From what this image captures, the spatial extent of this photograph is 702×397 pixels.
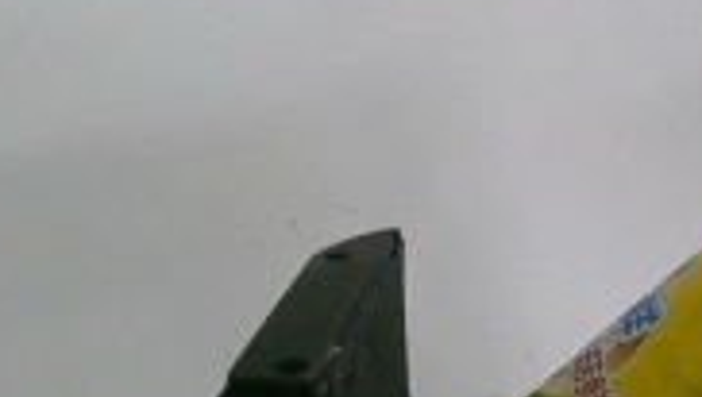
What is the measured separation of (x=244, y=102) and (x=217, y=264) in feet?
0.164

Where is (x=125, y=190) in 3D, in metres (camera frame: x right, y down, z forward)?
(-0.051, -0.001, 0.214)

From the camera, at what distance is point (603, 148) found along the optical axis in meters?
0.299

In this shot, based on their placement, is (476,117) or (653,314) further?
(476,117)

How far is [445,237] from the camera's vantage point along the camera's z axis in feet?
0.815

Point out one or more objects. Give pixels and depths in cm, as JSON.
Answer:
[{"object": "white table", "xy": [98, 71], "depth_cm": 22.7}]

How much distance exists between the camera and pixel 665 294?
5.85 inches

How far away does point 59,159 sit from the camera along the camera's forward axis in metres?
0.211

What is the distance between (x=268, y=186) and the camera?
0.758 ft

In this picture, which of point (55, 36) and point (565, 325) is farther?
point (565, 325)

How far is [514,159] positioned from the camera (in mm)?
276

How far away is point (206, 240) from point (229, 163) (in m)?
0.024

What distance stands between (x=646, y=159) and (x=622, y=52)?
5.1 centimetres

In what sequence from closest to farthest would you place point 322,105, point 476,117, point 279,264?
point 279,264
point 322,105
point 476,117

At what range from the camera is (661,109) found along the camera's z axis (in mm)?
328

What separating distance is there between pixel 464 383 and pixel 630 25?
191 mm

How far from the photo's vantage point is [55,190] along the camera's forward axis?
0.207 m

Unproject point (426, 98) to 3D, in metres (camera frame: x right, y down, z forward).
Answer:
(0.025, -0.032, 0.272)
